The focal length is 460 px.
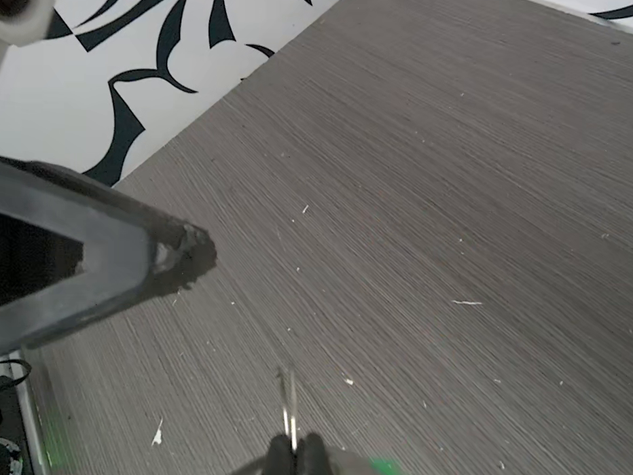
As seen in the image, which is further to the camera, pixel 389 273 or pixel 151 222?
pixel 389 273

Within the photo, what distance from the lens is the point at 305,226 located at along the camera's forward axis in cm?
48.3

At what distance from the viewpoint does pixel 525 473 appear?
1.085 ft

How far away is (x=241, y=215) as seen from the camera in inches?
20.33

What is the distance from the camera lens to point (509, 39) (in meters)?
0.533

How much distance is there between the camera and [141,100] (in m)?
0.642

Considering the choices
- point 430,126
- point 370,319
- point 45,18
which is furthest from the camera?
point 430,126

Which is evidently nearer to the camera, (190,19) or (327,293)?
(327,293)

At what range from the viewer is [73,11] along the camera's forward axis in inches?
20.66

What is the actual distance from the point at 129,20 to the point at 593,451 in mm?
637

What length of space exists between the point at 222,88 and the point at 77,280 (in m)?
0.640

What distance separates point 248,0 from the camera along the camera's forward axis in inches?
25.80

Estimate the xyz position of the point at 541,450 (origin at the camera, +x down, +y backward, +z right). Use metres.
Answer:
(0.135, -0.335, 0.154)

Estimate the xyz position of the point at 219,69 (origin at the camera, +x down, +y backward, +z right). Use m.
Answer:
(-0.247, -0.690, -0.154)

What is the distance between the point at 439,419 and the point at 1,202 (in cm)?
32.9

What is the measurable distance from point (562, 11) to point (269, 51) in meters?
0.417

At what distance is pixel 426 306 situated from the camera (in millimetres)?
406

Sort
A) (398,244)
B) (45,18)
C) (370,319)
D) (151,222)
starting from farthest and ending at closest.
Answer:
(398,244) > (370,319) > (45,18) > (151,222)

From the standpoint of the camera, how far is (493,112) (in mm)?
486

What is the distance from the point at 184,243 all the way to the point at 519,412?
0.301 metres

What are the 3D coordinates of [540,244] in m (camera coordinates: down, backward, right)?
(0.004, -0.405, 0.192)

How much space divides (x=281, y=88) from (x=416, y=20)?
201mm

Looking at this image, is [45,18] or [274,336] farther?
[274,336]
